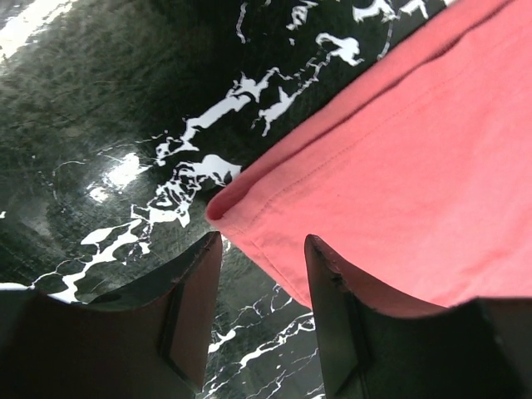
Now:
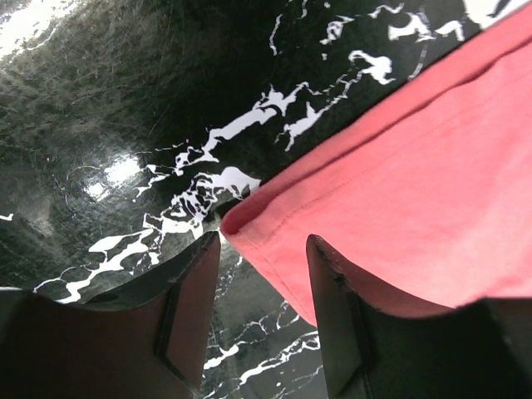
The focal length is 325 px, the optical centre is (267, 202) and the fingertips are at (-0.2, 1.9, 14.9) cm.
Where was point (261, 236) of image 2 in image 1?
[246, 220]
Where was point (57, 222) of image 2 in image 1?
[48, 217]
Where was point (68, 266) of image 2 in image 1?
[63, 259]
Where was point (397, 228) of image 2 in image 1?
[380, 206]
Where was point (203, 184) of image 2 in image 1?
[185, 173]
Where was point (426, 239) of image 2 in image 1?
[410, 216]
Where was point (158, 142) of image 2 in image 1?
[138, 134]
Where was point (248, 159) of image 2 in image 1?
[227, 146]
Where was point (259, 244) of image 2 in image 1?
[244, 228]
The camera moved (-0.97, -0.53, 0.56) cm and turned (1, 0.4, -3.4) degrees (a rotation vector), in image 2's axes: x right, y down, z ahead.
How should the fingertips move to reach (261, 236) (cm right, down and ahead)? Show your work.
In image 1: (246, 220)
Lens distortion: small
With the camera's turn undone = (246, 220) rotated by (-1, -0.4, 3.4) degrees = (242, 224)
Disparity in x = 242 - 261 = -19 px
Pixels from centre = 242 - 267 = -25 px
Depth = (focal length × move right - pixels from centre × move ahead) / disparity = (325 × (-0.97) - (-25) × 0.56) / (-19) = (-315.25 - (-14)) / (-19) = -301.25 / (-19) = 15.9 cm
Right of the camera = (x - centre x) × depth / focal length = (261 - 267) × 15.9 / 325 = -0.3 cm
Down from the camera = (y - centre y) × depth / focal length = (236 - 202) × 15.9 / 325 = 1.7 cm
Offset = (right, down, depth) - fingertips = (-0.3, 1.7, 15.9) - (-0.2, 1.9, 14.9) = (-0.1, -0.2, 1.0) cm
If I closed now, would that point be between the fingertips? maybe
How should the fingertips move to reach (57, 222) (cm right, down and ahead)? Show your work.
In image 1: (48, 217)
Lens distortion: small
With the camera's turn undone = (48, 217) rotated by (-1, -0.4, 3.4) degrees = (44, 210)
Disparity in x = 44 - 57 = -13 px
Pixels from centre = 44 - 267 = -223 px
Depth = (focal length × move right - pixels from centre × move ahead) / disparity = (325 × (-0.97) - (-223) × 0.56) / (-13) = (-315.25 - (-124.88)) / (-13) = -190.37 / (-13) = 14.6 cm
Right of the camera = (x - centre x) × depth / focal length = (57 - 267) × 14.6 / 325 = -9.4 cm
Down from the camera = (y - centre y) × depth / focal length = (222 - 202) × 14.6 / 325 = 0.9 cm
Offset = (right, down, depth) - fingertips = (-9.4, 0.9, 14.6) - (-0.2, 1.9, 14.9) = (-9.2, -1.0, -0.3) cm
If I closed now, would that point be between the fingertips? no
